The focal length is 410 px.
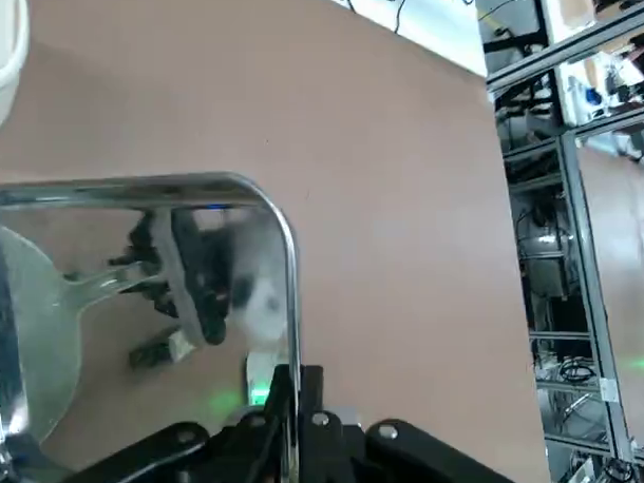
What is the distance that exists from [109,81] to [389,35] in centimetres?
57.6

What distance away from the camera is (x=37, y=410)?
9.23 inches

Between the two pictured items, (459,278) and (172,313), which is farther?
(459,278)

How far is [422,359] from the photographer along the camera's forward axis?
74.0cm

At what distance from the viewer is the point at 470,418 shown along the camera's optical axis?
0.810 metres

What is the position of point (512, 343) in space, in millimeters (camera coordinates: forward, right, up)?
(967, 454, -243)

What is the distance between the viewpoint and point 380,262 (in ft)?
2.311

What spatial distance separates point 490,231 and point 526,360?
1.090 ft

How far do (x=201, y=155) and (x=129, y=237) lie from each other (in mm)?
341

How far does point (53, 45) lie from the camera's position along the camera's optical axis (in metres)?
0.425

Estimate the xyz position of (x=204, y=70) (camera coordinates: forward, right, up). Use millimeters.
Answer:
(536, -155, 226)

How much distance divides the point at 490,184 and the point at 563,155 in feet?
2.378

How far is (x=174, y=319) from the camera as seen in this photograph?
20.4 centimetres

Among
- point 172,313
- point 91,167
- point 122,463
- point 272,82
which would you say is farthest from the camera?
point 272,82

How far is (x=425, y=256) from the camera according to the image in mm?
793

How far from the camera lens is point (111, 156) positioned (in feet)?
1.465

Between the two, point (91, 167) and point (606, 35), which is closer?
point (91, 167)

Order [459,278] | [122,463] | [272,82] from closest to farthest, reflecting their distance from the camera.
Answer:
1. [122,463]
2. [272,82]
3. [459,278]

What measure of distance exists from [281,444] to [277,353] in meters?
0.071

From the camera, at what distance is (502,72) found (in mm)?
1104

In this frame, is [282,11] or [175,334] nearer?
[175,334]

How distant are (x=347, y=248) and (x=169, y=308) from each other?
47.1cm

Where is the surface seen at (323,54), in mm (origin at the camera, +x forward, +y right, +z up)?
(689, 3, 318)
